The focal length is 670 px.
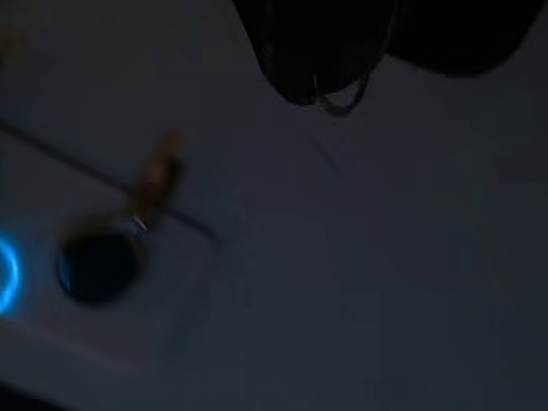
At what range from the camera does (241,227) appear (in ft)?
0.68

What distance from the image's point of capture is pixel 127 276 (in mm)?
203

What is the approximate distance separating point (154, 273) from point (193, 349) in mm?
30

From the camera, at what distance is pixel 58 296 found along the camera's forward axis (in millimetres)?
205

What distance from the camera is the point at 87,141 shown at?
0.19 metres

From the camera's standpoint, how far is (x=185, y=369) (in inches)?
8.70

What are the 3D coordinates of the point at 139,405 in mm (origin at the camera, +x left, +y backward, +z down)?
(44, -222, 65)

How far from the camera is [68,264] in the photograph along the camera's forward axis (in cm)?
19.9

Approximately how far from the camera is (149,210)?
201 millimetres

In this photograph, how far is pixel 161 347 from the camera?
217 mm

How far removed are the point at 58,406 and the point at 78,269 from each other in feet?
0.17

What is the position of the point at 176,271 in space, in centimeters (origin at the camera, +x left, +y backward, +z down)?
(3.0, -20.9, 2.0)

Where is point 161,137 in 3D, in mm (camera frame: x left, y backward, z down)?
(33, -195, -20)

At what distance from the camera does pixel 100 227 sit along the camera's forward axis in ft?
0.66
